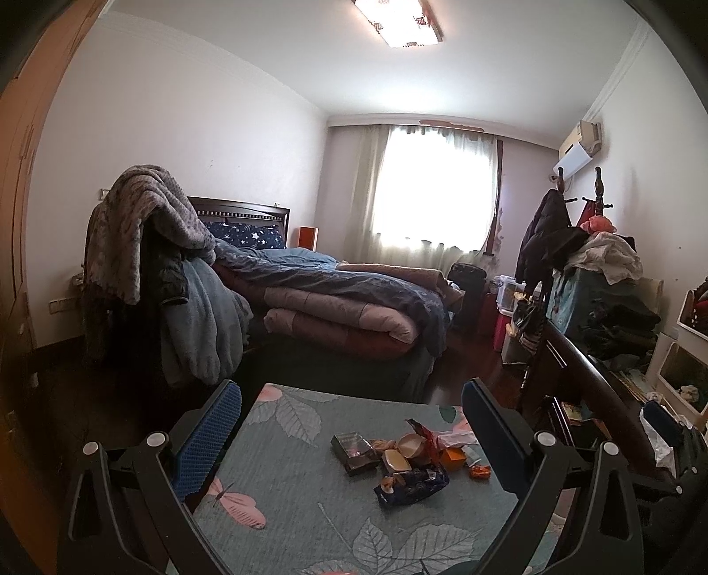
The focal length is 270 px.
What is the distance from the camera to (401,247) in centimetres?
334.5

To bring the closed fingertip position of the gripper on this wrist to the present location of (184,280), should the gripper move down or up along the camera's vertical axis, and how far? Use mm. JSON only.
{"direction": "up", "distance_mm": 99}

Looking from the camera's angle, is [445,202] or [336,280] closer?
[336,280]

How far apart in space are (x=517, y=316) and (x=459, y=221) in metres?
1.569

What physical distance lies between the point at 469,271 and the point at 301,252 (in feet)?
5.942

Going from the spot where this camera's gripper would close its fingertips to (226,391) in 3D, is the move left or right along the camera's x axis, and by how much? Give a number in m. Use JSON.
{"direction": "left", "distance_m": 0.050}

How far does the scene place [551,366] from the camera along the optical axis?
110.0cm

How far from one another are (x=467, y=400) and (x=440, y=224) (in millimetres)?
3336

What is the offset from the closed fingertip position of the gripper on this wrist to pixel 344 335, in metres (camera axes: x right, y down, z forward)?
(-0.017, 0.066, 0.749)

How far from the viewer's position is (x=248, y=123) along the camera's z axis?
220.1 cm

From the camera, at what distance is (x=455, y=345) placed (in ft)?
8.175

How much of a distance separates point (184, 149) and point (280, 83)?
155.2cm

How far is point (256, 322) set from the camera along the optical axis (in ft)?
3.308

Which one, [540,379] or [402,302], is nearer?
[402,302]

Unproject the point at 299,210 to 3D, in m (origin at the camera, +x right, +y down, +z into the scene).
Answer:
(-0.654, -1.237, 3.395)

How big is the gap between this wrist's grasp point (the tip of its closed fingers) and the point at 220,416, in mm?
65

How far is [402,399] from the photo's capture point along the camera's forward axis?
833 millimetres

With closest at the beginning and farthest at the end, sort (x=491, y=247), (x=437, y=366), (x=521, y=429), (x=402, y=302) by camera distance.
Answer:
1. (x=521, y=429)
2. (x=402, y=302)
3. (x=437, y=366)
4. (x=491, y=247)

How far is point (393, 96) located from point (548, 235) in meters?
2.511

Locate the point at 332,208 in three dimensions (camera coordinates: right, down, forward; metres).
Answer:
(-0.228, -1.330, 3.616)

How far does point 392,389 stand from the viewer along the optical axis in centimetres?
83.0

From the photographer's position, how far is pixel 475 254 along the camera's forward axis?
9.796 feet

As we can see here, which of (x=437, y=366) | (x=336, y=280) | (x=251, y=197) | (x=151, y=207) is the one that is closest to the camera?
(x=151, y=207)

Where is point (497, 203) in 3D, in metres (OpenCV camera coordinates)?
(1.780, -1.211, 2.763)

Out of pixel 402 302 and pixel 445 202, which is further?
pixel 445 202

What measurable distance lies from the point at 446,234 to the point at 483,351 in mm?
1490

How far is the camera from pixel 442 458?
435 mm
